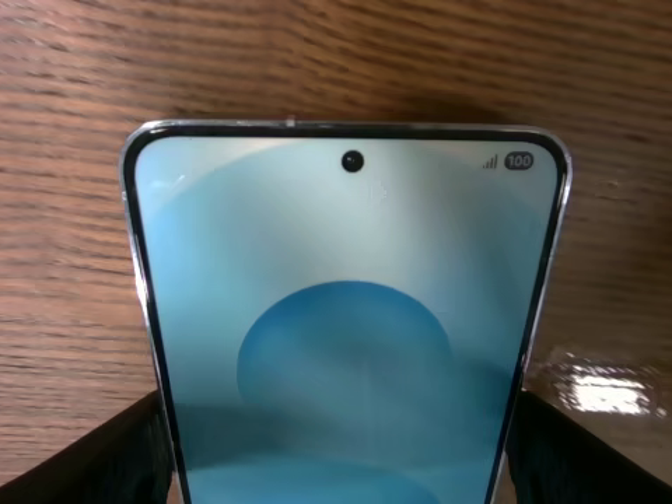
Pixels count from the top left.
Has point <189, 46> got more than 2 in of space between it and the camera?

Yes.

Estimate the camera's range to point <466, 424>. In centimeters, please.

8.9

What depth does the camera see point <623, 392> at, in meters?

0.105

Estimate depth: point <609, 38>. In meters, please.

0.074

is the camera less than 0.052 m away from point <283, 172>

No.

